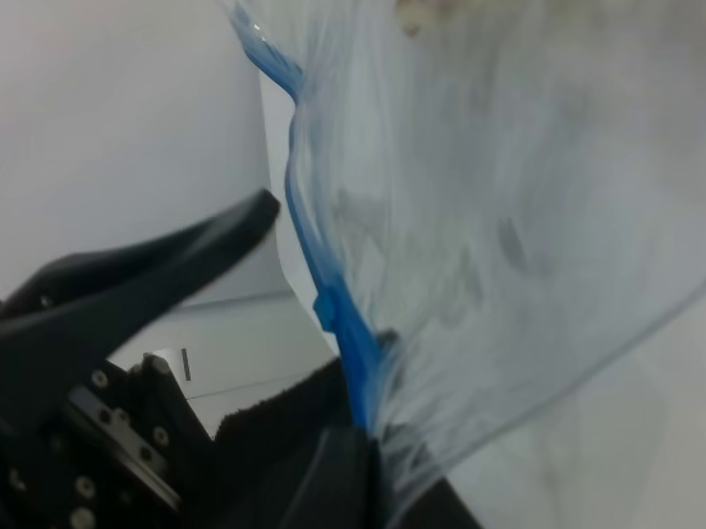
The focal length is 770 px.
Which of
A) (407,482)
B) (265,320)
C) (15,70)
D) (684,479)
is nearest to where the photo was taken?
(407,482)

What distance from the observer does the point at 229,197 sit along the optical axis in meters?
0.759

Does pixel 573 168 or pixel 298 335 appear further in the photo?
pixel 298 335

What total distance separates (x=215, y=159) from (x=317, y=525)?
2.219 feet

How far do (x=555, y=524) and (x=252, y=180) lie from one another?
0.517m

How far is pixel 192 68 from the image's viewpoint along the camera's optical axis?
0.695 m

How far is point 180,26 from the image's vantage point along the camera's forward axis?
2.220ft

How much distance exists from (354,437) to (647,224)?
0.163 meters

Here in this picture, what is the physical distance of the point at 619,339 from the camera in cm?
25.8

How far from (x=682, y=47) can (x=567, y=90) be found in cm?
5.7

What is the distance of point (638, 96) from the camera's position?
23.4 cm

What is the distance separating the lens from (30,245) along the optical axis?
73.1 centimetres

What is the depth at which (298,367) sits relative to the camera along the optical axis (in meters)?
1.247

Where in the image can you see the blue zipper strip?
[321,272]

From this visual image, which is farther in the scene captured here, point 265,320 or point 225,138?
point 265,320

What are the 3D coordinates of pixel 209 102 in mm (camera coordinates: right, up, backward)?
(-132, 148, -712)

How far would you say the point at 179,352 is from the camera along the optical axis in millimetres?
1182

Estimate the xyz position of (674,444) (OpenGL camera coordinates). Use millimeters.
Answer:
(97, -55, -236)
